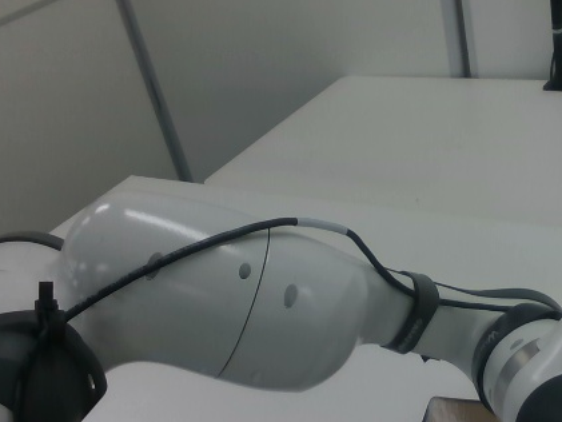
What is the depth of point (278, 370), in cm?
50.3
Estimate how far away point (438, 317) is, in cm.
65.5
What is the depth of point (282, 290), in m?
0.491
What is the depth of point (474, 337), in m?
0.669
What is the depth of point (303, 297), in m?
0.496
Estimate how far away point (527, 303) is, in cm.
67.3
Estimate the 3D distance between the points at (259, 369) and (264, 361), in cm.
0.8
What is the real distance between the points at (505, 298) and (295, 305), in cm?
24.4
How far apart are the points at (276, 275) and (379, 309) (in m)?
0.143
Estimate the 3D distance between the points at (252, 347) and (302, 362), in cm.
3.4
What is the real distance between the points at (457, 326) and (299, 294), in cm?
20.6
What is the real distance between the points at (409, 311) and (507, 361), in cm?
8.6
